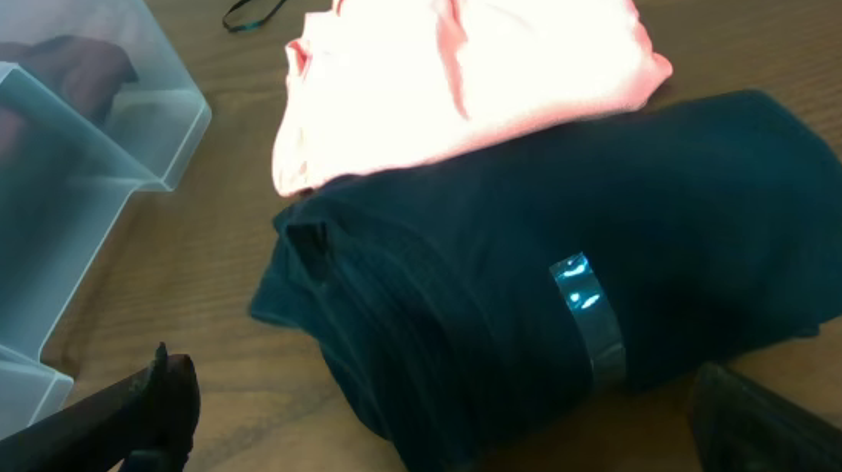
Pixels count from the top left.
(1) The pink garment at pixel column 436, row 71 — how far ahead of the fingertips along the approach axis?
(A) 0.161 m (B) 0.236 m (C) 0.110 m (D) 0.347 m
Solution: A
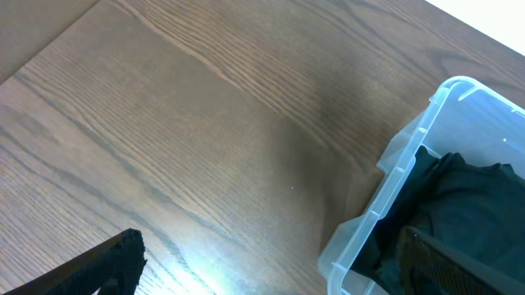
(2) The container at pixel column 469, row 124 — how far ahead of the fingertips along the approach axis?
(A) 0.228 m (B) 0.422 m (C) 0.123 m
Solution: A
